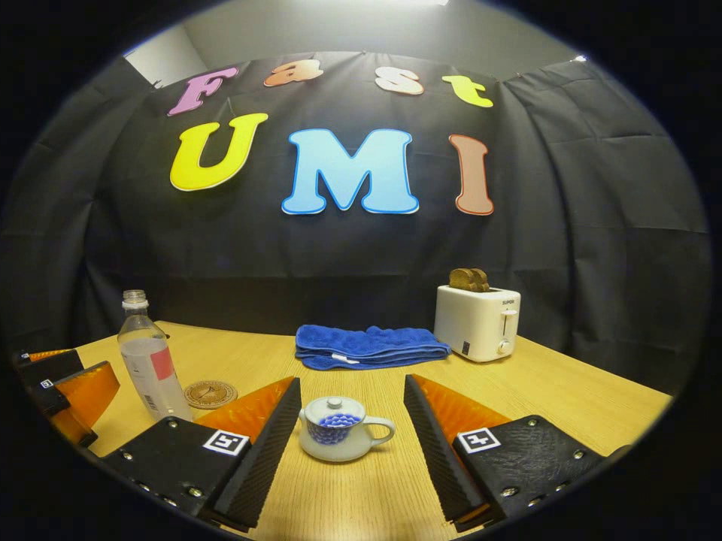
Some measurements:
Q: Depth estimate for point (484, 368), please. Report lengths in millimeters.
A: 405
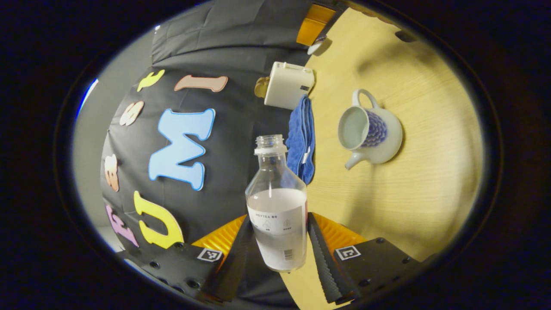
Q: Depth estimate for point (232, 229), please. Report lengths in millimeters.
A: 105
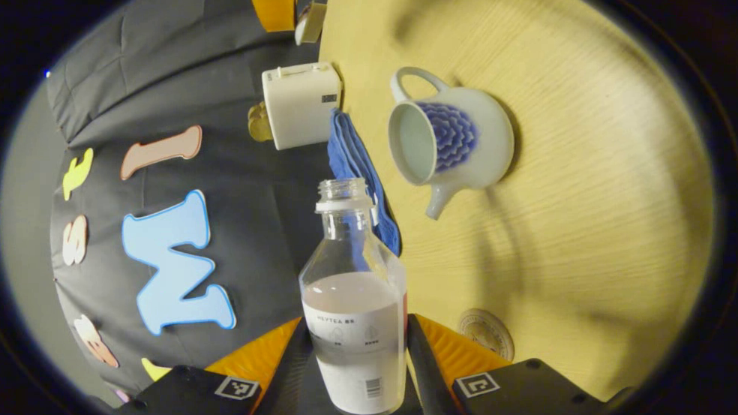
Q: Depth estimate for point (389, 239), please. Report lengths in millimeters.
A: 409
